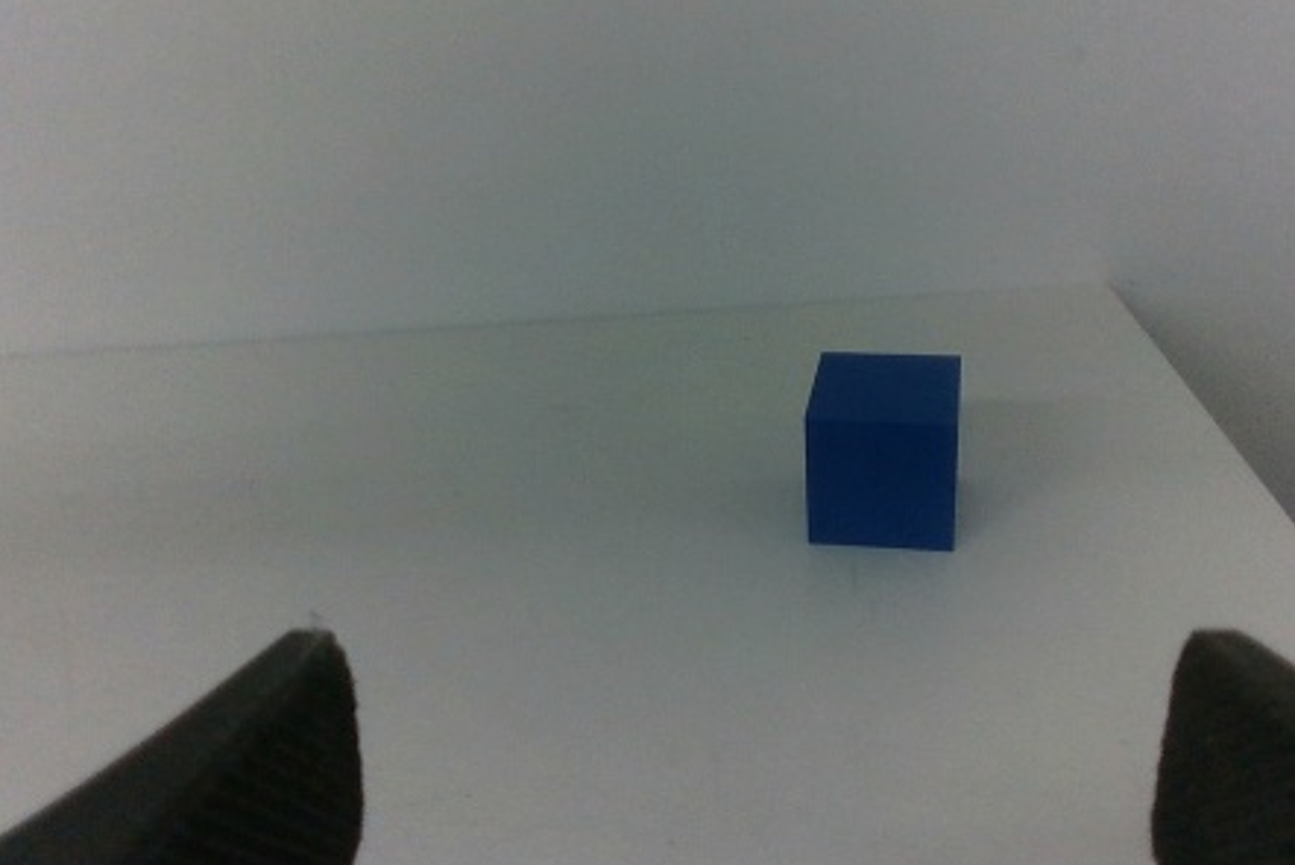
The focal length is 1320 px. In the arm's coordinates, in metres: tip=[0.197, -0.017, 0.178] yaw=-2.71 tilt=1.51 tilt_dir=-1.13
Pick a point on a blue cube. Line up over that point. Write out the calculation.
Blue cube: pixel (886, 450)
Going straight down, the gripper lands: below the image
Error right in the image ≈ 0.050 m
Error up in the image ≈ 0.301 m
Image right, in the arm's axes = (cos(yaw), sin(yaw)) = (cos(-2.71), sin(-2.71)) = (-0.908, -0.418)
Image up, in the arm's axes = (-sin(yaw), cos(yaw)) = (0.418, -0.908)
Move = error right × image right + error up × image up = 0.050 × (-0.908, -0.418) + 0.301 × (0.418, -0.908) = (0.080, -0.294) m
New position = tip + move = (0.197, -0.017) + (0.080, -0.294) = (0.277, -0.311) m
Distance to move = √(0.080² + (-0.294)²) = 0.305 m
Lined up before the move (within 0.02 m)? 0.305 ≥ 0.02, so no
